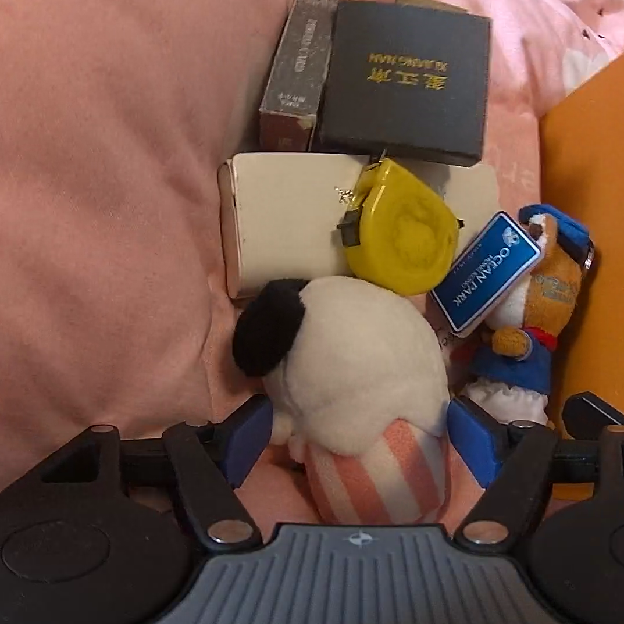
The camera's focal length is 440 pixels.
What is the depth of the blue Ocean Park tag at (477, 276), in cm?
22.8
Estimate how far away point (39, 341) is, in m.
0.07
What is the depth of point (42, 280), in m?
0.07
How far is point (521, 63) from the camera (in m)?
0.29
